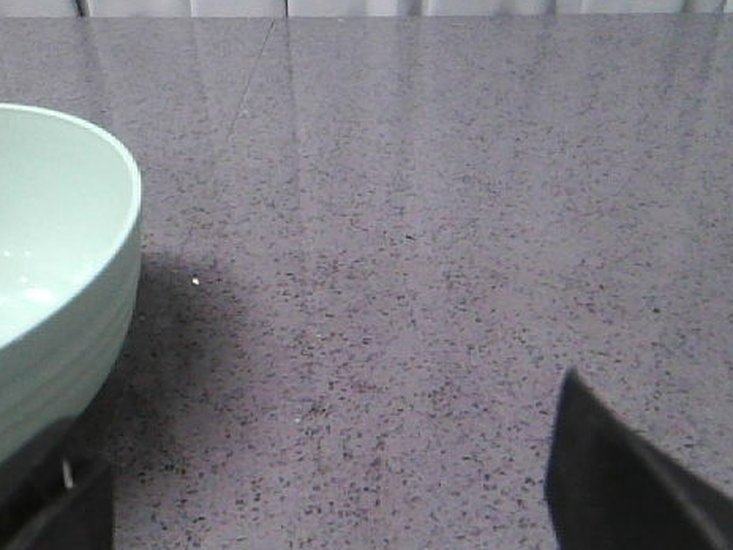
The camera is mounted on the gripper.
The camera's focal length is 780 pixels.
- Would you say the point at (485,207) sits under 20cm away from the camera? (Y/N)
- N
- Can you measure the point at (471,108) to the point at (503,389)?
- The distance is about 27.7cm.
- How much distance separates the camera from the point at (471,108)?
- 55.4cm.
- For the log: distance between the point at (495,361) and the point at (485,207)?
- 12.7cm
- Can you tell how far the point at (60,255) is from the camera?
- Looks like 34.9cm.
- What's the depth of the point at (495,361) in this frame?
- Somewhere near 34.7cm.
